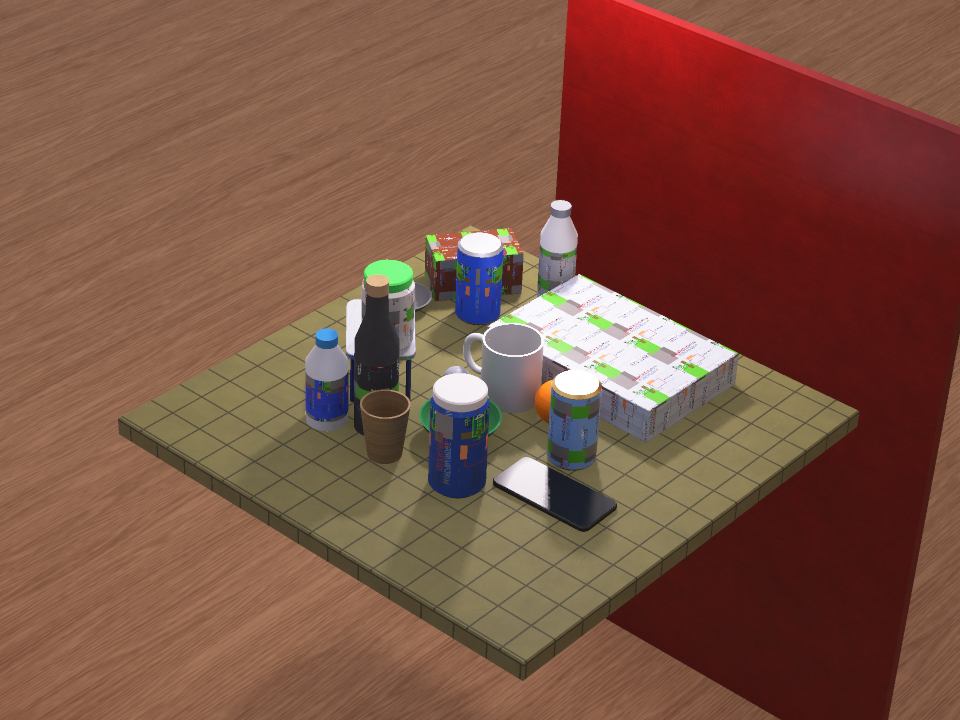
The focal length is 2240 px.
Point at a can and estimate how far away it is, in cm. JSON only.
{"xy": [574, 420], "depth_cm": 291.5}
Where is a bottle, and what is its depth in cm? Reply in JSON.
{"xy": [557, 248], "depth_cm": 323.9}
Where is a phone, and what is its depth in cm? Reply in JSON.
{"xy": [555, 494], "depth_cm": 290.7}
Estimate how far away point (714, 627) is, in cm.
383.2
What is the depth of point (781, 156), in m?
3.309
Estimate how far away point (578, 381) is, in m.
2.923
